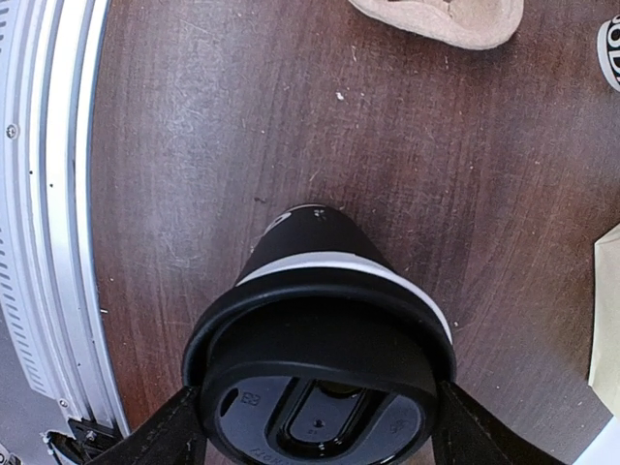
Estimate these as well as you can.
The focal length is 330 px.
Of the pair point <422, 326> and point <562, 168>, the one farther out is point <562, 168>.
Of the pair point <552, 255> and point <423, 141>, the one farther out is point <552, 255>.
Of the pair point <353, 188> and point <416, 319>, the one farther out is point <353, 188>.
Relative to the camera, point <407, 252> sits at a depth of 20.7 centimetres.
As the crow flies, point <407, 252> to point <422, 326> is 12.7 centimetres.
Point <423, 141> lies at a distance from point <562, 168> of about 11.7 centimetres.
